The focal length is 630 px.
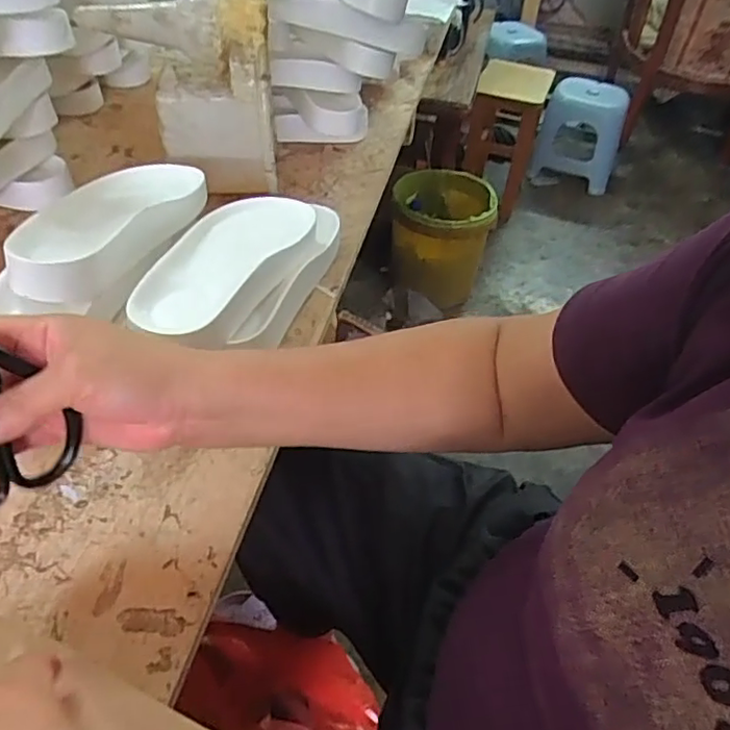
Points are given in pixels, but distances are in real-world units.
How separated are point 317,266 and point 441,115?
121.6 centimetres

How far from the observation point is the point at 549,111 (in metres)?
2.271

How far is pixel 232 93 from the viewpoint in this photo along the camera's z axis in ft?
2.144

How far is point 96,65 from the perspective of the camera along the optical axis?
0.806m

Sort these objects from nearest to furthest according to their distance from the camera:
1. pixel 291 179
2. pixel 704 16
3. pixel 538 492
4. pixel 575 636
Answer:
1. pixel 575 636
2. pixel 538 492
3. pixel 291 179
4. pixel 704 16

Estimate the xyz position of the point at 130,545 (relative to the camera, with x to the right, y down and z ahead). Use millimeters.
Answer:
(-151, 116, 405)

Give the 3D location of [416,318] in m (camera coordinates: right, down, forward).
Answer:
(0.141, -0.129, 1.728)

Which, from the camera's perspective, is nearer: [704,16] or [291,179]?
[291,179]

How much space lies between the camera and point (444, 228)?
156.6 cm

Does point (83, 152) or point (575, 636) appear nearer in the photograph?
point (575, 636)

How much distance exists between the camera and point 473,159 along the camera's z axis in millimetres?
2095

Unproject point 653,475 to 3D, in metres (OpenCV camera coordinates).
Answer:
(0.112, 0.043, 0.241)

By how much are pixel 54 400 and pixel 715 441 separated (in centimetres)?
30.2

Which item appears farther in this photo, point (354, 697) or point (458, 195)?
point (458, 195)

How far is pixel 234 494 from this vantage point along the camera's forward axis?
441mm

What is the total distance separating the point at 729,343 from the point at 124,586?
0.353 meters

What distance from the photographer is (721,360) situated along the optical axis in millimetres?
252

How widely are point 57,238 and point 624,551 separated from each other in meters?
0.451

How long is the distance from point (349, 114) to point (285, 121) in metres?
0.091

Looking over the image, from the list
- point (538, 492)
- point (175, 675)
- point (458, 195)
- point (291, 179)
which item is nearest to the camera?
point (175, 675)

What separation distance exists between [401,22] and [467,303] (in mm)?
1113

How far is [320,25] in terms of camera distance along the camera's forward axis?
72.9 centimetres

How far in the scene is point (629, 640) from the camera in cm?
22.4
